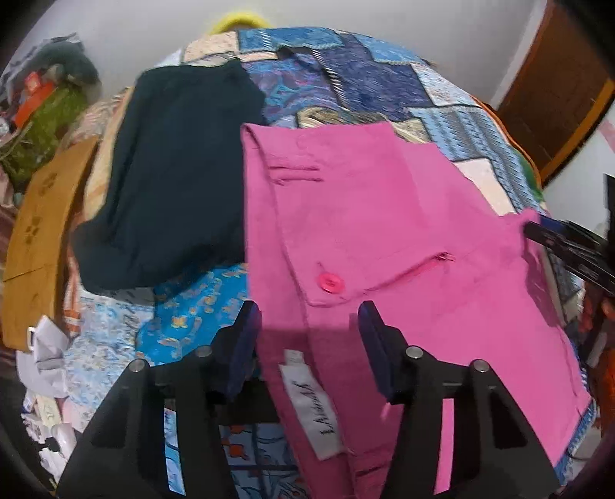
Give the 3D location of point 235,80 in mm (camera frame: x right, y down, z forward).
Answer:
(-99, -225, 249)

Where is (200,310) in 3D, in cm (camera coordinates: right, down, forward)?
(-8.8, 5.2, 17.2)

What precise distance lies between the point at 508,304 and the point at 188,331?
275 mm

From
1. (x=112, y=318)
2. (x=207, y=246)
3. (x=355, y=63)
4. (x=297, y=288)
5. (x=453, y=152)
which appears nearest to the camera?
(x=297, y=288)

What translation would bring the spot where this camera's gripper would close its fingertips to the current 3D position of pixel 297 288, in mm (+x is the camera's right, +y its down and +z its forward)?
(-7, -9, 13)

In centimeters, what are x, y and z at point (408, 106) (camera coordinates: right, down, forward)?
(18.7, -26.5, 36.1)

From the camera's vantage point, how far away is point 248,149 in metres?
0.170

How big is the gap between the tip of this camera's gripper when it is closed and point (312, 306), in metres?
0.010

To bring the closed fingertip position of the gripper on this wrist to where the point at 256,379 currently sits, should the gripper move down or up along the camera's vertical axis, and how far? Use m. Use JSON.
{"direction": "down", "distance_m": 0.044}

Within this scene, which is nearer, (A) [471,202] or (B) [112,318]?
(B) [112,318]

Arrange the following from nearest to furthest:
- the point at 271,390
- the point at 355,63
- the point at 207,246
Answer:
the point at 271,390 < the point at 207,246 < the point at 355,63

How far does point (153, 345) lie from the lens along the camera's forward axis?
16.6 centimetres

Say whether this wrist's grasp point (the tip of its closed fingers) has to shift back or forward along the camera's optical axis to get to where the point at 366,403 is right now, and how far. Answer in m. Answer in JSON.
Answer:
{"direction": "back", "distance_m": 0.025}

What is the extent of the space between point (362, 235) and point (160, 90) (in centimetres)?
32.3

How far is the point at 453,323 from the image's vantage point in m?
0.142

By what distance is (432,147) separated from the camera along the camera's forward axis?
318 millimetres

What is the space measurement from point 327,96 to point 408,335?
363 mm

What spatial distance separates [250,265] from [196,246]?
60 millimetres

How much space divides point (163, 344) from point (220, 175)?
156mm

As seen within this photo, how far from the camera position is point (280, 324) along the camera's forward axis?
13.2cm

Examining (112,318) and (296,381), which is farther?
(112,318)

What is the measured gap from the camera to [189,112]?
0.737 ft

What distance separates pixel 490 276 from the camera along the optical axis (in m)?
0.162

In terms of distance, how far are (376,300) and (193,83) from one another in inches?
13.52

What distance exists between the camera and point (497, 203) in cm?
26.6

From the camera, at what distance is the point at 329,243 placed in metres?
0.170
